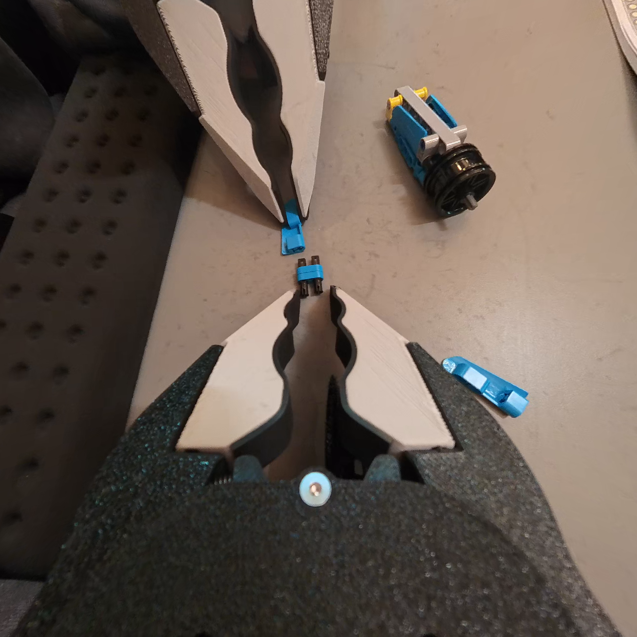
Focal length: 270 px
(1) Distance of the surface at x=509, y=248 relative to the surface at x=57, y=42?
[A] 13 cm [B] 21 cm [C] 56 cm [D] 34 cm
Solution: D
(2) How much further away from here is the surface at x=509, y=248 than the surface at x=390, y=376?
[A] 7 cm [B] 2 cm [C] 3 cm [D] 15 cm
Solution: A
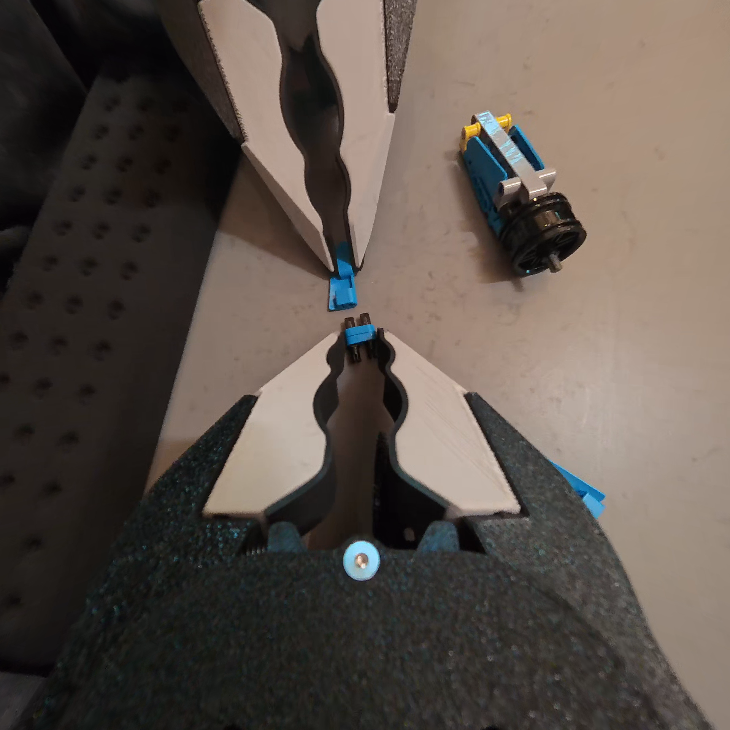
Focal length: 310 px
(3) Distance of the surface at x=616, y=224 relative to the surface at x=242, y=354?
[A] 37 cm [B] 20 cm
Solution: B
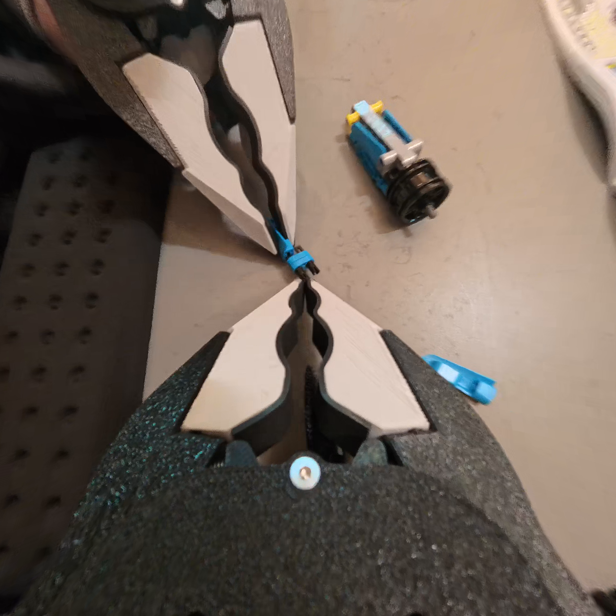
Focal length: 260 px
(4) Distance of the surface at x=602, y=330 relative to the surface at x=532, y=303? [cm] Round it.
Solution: 4 cm.
